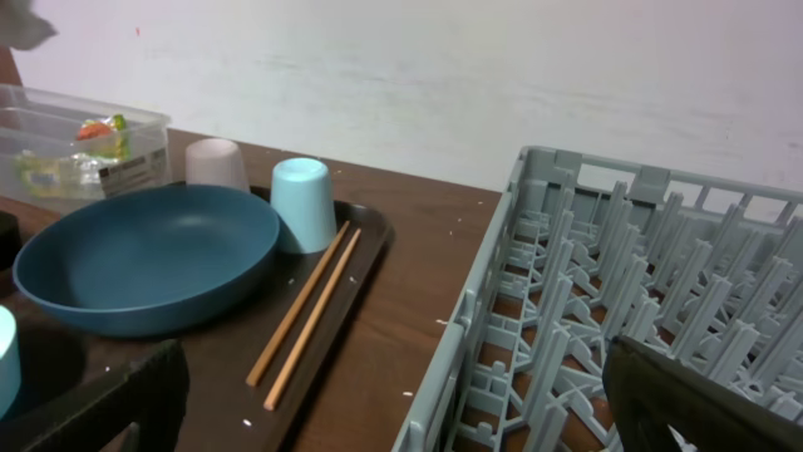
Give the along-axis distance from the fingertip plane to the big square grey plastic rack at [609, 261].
11.0 in.
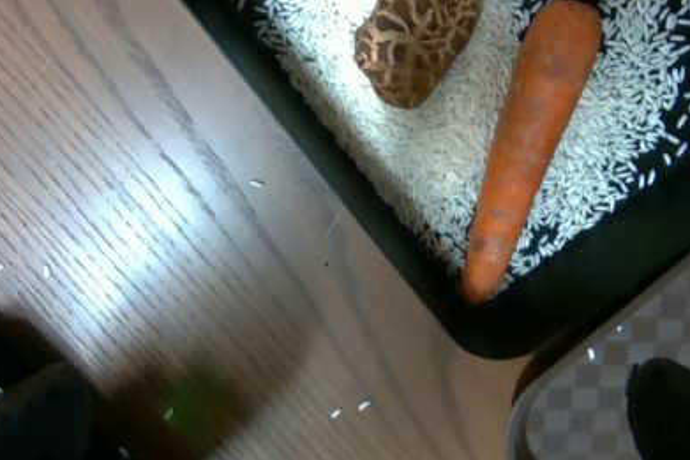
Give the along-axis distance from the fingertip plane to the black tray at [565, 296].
5.6 in.
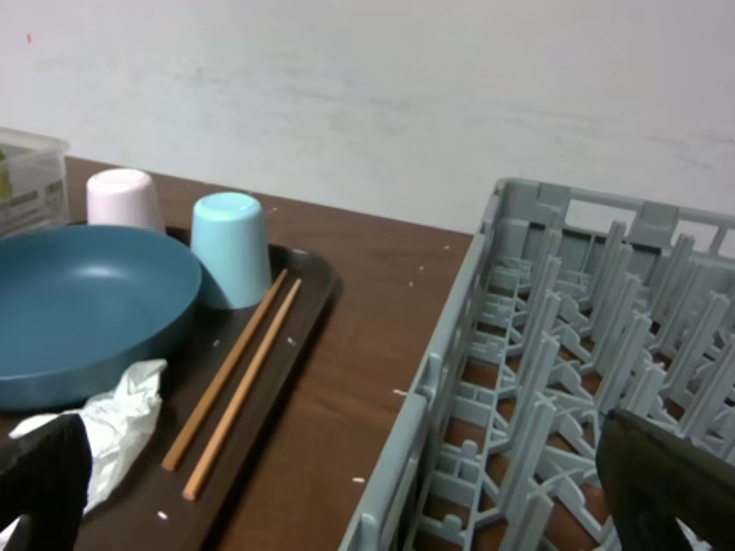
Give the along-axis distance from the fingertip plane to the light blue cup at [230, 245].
12.1 in.
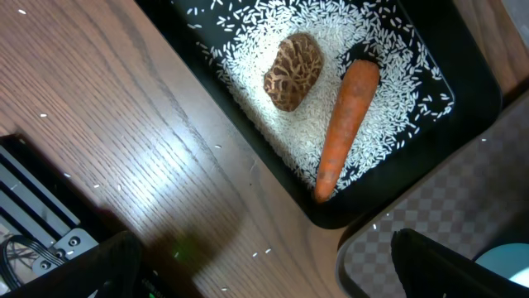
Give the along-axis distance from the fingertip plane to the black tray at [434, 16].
6.8 in.
